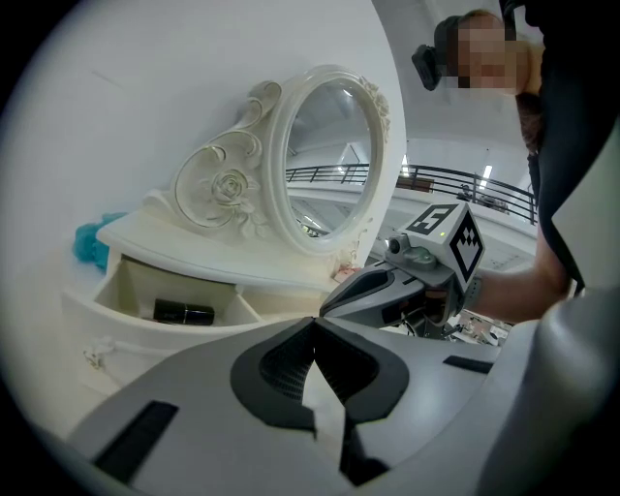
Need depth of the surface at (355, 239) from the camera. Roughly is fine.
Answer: 60 cm
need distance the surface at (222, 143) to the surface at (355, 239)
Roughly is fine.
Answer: 54 cm
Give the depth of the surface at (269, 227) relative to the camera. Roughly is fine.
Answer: 31 cm
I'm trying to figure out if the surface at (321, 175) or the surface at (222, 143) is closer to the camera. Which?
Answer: the surface at (222, 143)
